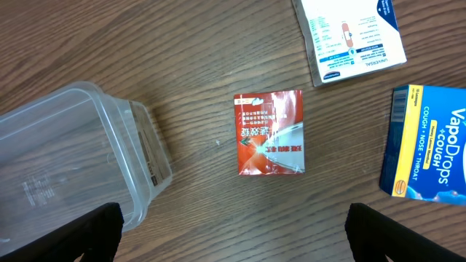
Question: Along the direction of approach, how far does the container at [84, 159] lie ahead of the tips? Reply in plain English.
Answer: The container at [84, 159] lies ahead of the gripper tips, along the gripper axis, by 0.193 meters.

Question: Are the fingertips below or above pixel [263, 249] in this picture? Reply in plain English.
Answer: The fingertips appear above pixel [263, 249] in the picture.

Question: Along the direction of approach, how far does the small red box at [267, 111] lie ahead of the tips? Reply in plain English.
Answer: The small red box at [267, 111] lies ahead of the gripper tips, along the gripper axis, by 0.158 meters.

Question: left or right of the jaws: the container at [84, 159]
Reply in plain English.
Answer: Compared with the jaws, the container at [84, 159] is off to the left.

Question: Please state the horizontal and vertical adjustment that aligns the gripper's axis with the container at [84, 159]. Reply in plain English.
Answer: To line the gripper up with the container at [84, 159] in its own frame, it should move 0.194 meters left and 0.092 meters down.

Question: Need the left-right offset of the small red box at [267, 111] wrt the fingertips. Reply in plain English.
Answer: Lining my fingers up with the small red box at [267, 111] takes a sideways move of 0.037 meters right.

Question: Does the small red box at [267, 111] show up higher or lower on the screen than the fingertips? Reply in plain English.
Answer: The small red box at [267, 111] is higher in the picture.

